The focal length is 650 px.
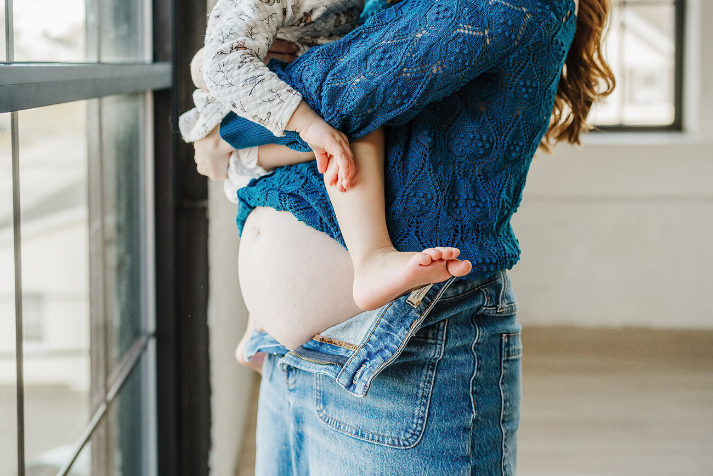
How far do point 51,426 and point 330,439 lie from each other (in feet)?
1.59

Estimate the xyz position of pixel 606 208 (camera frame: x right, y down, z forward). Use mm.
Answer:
(1293, -153, 3352)

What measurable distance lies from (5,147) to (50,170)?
0.67ft

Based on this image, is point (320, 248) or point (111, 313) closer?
point (320, 248)

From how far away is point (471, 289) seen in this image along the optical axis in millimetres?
766

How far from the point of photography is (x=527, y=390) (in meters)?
2.88

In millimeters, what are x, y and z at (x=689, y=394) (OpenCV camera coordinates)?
(1444, 679, 2811)

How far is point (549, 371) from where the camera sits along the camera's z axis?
306 centimetres

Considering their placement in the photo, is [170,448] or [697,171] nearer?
[170,448]

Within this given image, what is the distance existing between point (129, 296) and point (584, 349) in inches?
101

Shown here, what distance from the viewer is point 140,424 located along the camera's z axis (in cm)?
146

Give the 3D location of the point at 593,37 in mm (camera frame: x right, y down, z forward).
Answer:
(314, -266, 860)

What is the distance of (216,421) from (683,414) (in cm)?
197

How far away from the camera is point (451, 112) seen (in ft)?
2.35

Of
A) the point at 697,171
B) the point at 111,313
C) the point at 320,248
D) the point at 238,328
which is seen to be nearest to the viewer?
the point at 320,248

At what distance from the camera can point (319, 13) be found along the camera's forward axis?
33.1 inches

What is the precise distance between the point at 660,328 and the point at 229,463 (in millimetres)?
2426

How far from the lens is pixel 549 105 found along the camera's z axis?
75cm

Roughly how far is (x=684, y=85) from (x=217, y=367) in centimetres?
303

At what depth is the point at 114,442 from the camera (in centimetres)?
129

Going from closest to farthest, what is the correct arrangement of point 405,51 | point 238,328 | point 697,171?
point 405,51 → point 238,328 → point 697,171

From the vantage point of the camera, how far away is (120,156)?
131 centimetres

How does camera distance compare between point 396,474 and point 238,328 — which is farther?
point 238,328
